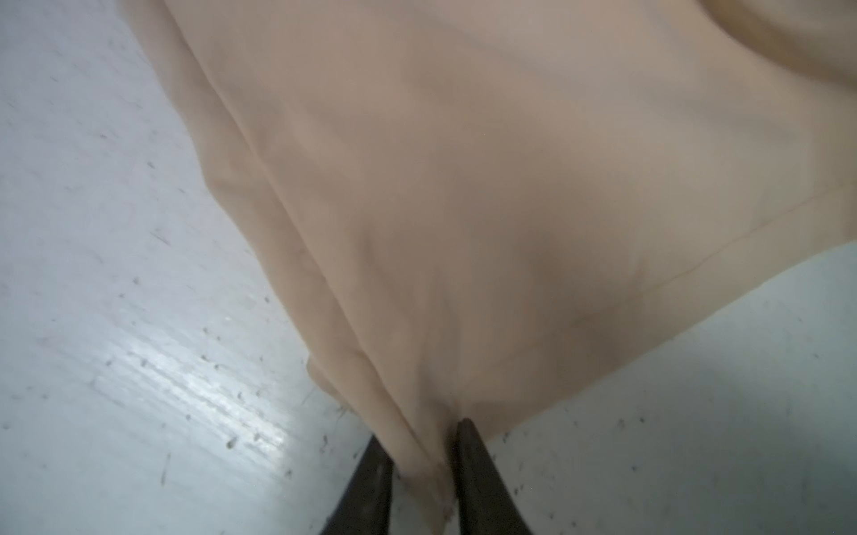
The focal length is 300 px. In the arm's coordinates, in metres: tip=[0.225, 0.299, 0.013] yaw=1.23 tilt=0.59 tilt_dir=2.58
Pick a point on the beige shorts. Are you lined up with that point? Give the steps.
Beige shorts: pixel (463, 185)
Spot straight below the gripper: (424, 434)
Error right in the image ≈ 0.014 m
Error up in the image ≈ 0.076 m
Image right, in the arm's axes = (cos(yaw), sin(yaw)) = (cos(1.23), sin(1.23)) = (0.334, 0.942)
Image up, in the arm's axes = (-sin(yaw), cos(yaw)) = (-0.942, 0.334)
Move = error right · image right + error up · image up = 0.014 · (0.334, 0.942) + 0.076 · (-0.942, 0.334) = (-0.067, 0.039) m
Target = tip + move = (0.225, 0.299) + (-0.067, 0.039) = (0.158, 0.338) m
Distance to move = √((-0.067)² + 0.039²) = 0.078 m
Lined up (within 0.02 m)? 0.078 ≥ 0.02, so no
